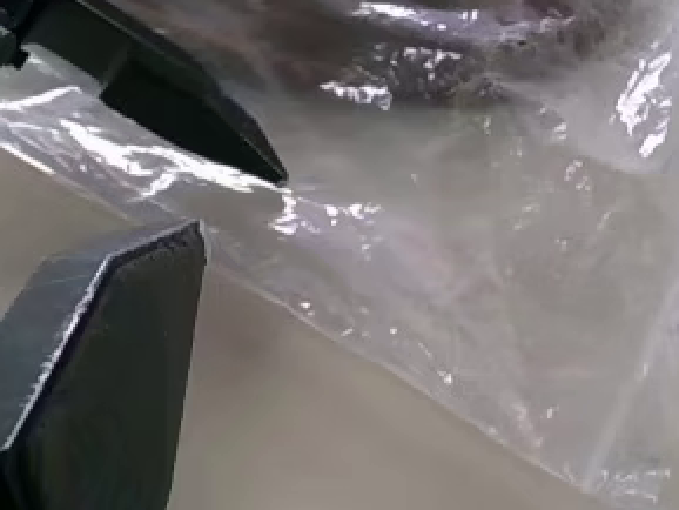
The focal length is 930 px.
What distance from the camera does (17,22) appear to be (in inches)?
7.80

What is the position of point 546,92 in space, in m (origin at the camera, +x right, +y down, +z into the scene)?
(0.061, -0.048, 0.266)

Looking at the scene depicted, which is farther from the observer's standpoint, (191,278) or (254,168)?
(254,168)

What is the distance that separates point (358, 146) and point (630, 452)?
0.350 feet

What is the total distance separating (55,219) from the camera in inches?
8.88

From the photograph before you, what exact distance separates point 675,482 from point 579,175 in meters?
0.089

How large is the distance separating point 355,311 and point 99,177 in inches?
2.90

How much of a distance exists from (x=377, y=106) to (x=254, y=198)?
0.048 metres

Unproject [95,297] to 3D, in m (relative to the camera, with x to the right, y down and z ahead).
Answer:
(-0.019, 0.003, 0.076)

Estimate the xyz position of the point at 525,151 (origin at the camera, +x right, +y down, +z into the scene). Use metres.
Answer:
(0.052, -0.029, 0.252)

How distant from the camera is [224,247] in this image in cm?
22.6

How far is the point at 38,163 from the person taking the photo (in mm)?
235

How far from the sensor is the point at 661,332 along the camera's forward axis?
219 millimetres

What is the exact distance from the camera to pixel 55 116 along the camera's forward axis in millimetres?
246

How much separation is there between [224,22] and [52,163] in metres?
0.068

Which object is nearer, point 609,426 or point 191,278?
point 191,278

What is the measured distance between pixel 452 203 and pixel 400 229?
0.055ft

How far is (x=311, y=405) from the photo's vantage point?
203 millimetres

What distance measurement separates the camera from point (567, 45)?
0.278m

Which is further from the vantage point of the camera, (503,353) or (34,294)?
(503,353)

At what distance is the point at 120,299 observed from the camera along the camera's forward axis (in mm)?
79
